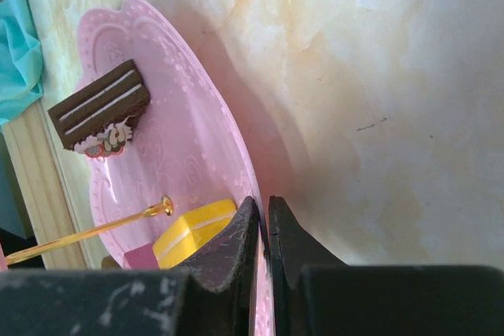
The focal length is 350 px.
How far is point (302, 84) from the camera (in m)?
0.13
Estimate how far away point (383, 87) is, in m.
0.11
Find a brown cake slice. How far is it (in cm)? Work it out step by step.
Position in the image: (95, 118)
Opposite edges: (62, 144), (148, 91)
Span in the image = sqrt((148 - 62)^2 + (144 - 91)^2) = 101 px
True span ≈ 6.6 cm
Distance = focal length * true span / span in the image = 350 * 6.6 / 101 = 22.9 cm
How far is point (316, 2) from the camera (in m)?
0.12
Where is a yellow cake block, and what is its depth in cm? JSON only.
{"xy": [198, 225], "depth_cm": 16.5}
